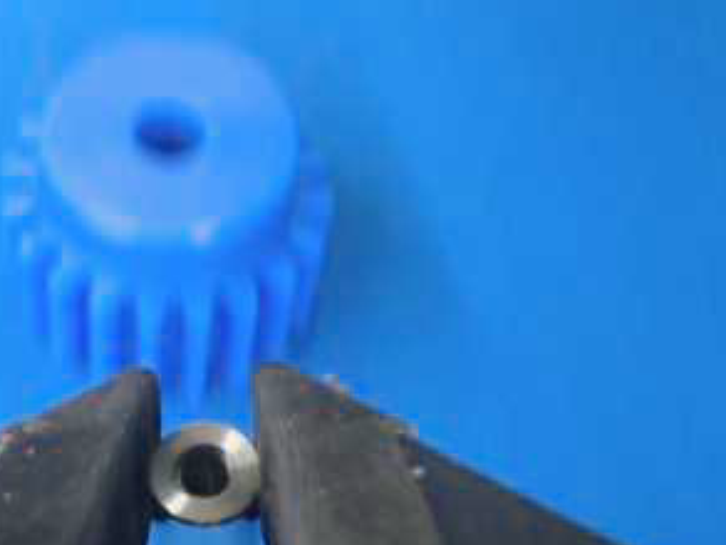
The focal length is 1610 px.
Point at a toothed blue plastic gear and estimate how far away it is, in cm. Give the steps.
Pixel: (167, 196)
Edges: (117, 40), (225, 388)
Apparent size = √((225 - 117)² + (388 - 40)²) = 364 px
True size ≈ 7.1 cm
Distance from the camera = focal length × true size / apparent size = 1610 × 7.1 / 364 = 31.4 cm
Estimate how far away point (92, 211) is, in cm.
28.6
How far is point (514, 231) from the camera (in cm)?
34.8
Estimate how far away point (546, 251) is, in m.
0.346
